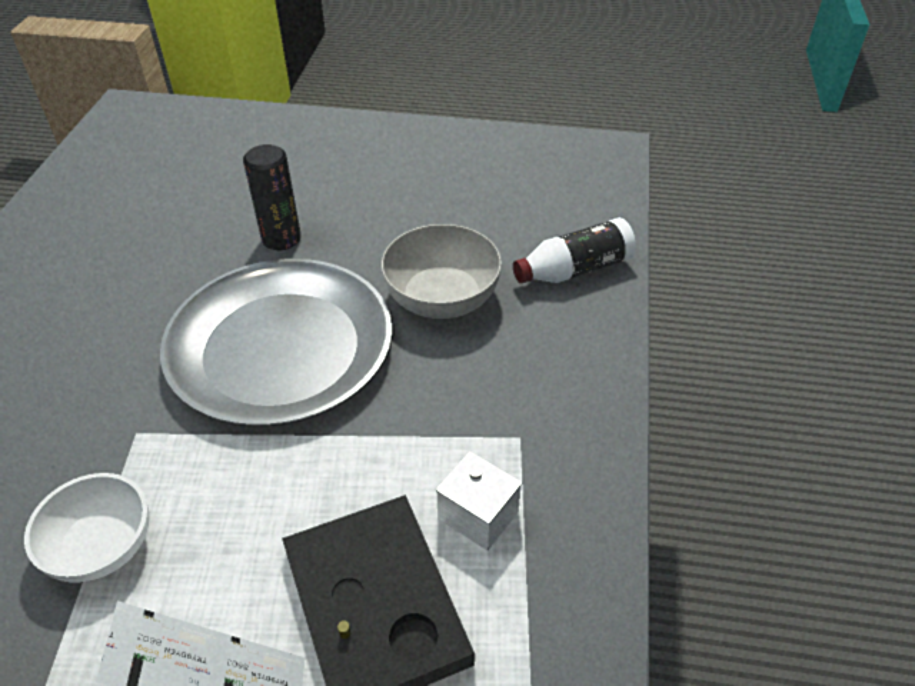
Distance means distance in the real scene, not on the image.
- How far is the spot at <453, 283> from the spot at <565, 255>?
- 14.3 centimetres
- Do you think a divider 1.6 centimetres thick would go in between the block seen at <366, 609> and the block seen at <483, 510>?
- yes
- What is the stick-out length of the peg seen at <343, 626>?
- 1.4 centimetres
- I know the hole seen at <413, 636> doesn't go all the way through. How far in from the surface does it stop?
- 1.3 centimetres
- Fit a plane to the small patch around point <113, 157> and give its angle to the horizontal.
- 0°
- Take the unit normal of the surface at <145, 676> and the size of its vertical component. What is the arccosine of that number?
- 43°
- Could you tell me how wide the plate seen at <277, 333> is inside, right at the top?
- 25.3 centimetres
